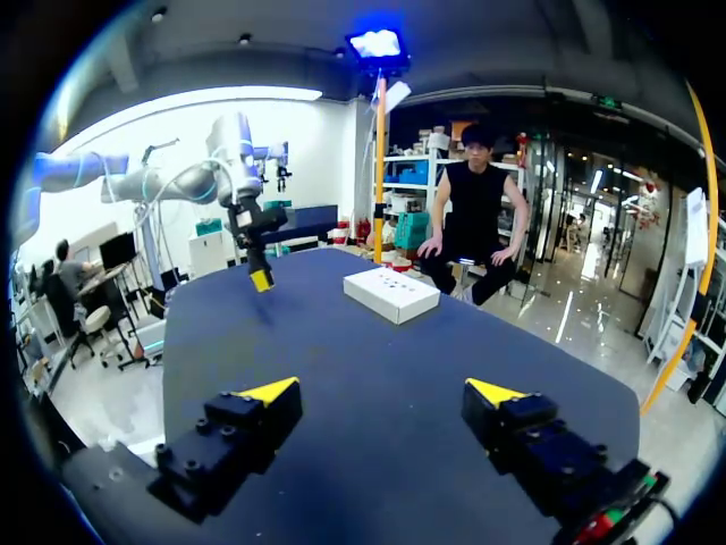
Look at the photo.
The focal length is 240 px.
Which is more close to camera, the box near (x=391, y=293) or the point at (x=492, y=117)?
A) the point at (x=492, y=117) B) the box near (x=391, y=293)
B) the box near (x=391, y=293)

Of the two, the point at (x=361, y=290) and the point at (x=466, y=262), which one is farther back?
A) the point at (x=361, y=290) B) the point at (x=466, y=262)
B) the point at (x=466, y=262)

Which has the larger depth value, the point at (x=563, y=207) or the point at (x=567, y=300)?
A) the point at (x=563, y=207) B) the point at (x=567, y=300)
A) the point at (x=563, y=207)

Say which is nearer to the lens: the point at (x=386, y=228) or the point at (x=243, y=316).
A) the point at (x=243, y=316) B) the point at (x=386, y=228)
A) the point at (x=243, y=316)

How far is the point at (x=492, y=117) from the box near (x=391, y=293)?
A) 6.0 feet B) 10.6 feet
B) 10.6 feet

